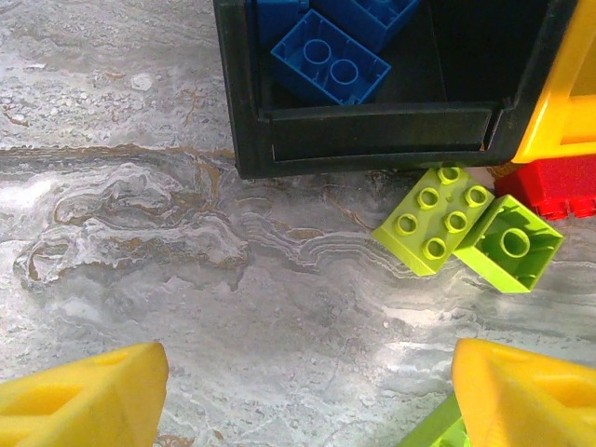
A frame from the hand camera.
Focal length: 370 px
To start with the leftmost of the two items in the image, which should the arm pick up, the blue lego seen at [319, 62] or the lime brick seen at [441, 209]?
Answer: the blue lego
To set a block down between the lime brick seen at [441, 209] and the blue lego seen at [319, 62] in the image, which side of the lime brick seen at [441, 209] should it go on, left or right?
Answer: left
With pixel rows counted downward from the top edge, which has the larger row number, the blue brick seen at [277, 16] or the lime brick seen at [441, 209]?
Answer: the lime brick
